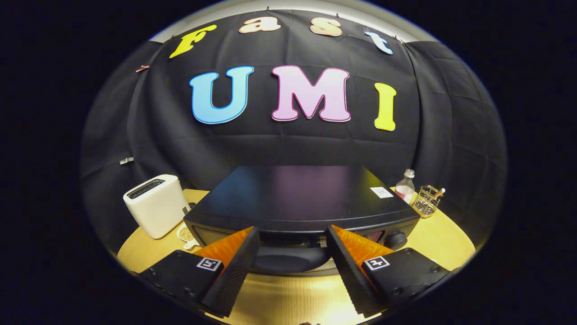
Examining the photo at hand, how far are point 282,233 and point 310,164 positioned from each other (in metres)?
0.56

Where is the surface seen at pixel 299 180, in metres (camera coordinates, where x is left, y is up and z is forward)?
(-0.013, -0.025, 0.268)

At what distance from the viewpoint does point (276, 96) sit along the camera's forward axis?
56.4 centimetres

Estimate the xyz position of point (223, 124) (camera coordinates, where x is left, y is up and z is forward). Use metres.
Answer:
(0.307, 0.224, 0.577)

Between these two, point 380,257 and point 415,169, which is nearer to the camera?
point 380,257

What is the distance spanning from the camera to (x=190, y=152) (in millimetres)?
595

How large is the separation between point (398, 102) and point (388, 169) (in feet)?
1.54

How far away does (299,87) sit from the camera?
21.96 inches

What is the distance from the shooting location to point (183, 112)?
52.4cm

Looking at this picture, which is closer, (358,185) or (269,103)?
(358,185)

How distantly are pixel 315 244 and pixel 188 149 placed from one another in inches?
28.50

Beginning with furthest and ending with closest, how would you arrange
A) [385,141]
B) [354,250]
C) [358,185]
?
[385,141], [358,185], [354,250]

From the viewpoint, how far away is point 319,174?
0.30m

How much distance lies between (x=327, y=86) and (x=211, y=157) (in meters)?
0.66

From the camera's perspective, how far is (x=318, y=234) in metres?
0.14

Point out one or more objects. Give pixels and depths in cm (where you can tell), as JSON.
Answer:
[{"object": "round wooden table", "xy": [444, 241]}, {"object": "control knob", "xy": [396, 239], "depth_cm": 14.0}, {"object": "clear bottle", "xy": [405, 185]}, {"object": "oven door", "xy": [288, 262]}, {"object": "white label", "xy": [382, 192], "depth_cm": 21.0}, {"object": "white slot toaster", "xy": [155, 205]}]

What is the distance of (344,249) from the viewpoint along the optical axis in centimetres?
8.9

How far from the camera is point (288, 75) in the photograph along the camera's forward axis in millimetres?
532
